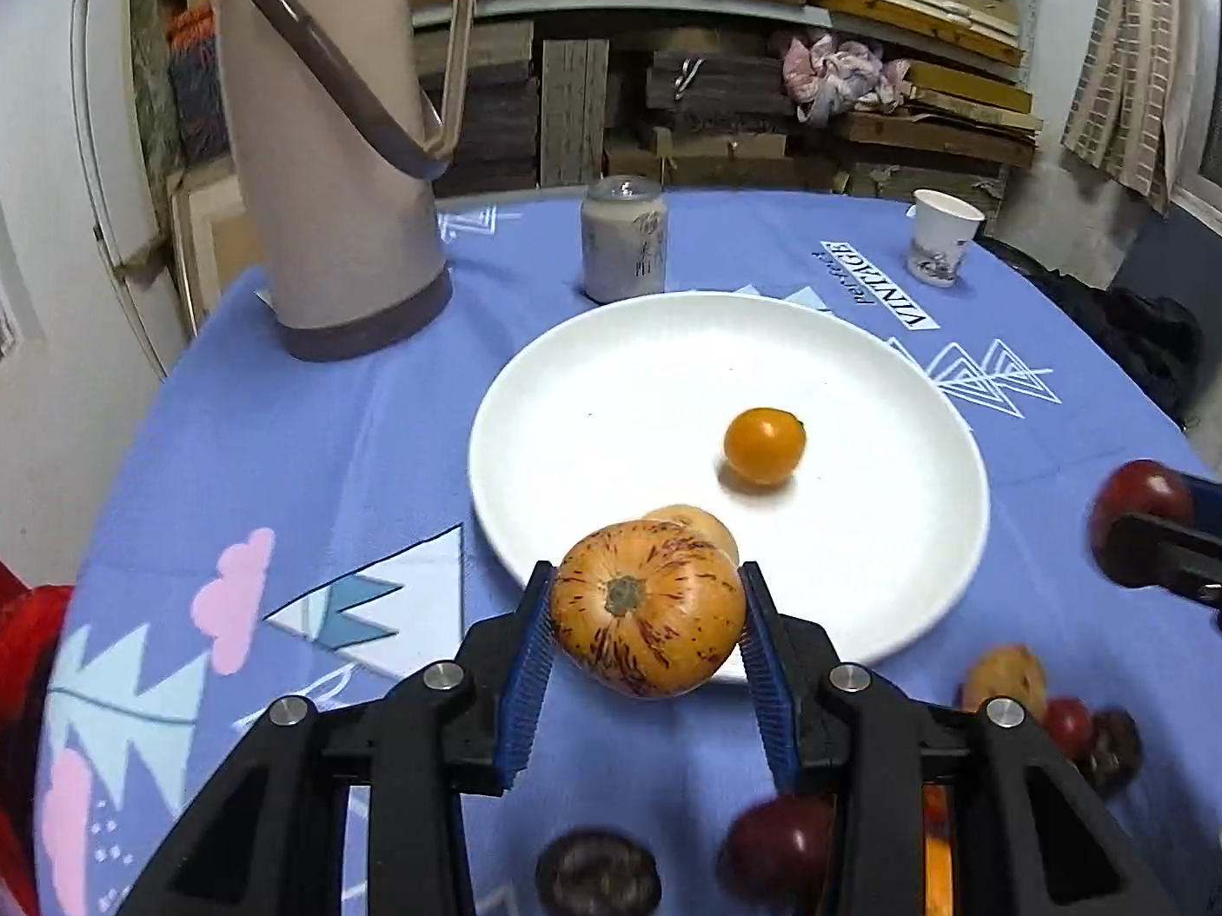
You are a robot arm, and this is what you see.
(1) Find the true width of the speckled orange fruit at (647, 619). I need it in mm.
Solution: approx. 38 mm
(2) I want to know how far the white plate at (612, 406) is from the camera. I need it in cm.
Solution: approx. 30.3 cm
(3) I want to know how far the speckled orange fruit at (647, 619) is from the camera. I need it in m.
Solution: approx. 0.094 m
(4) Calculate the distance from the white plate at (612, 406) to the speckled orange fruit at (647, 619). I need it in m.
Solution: approx. 0.216 m
